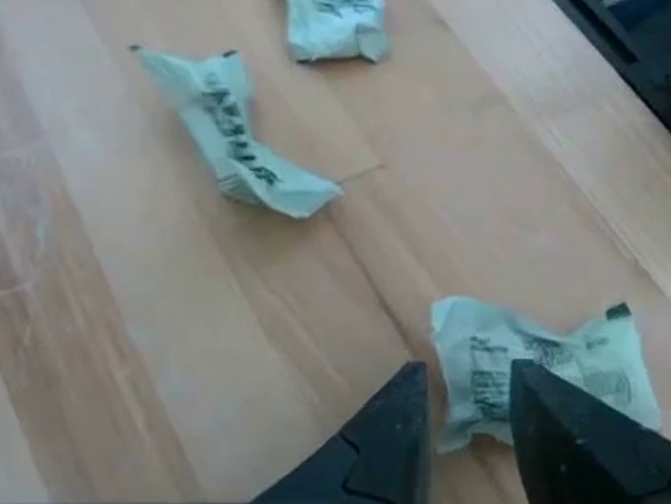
Operator: How far away does the surface at (347, 370) sit from the point where this was shot? Spell it out.
Robot: Twelve centimetres.
Operator: 20 centimetres: is the surface at (150, 327) farther than that from the camera?
Robot: No.
Operator: Tell me how far into the scene the surface at (268, 88) sits, measured from the camera. Spell it out.
Robot: Fifteen centimetres.
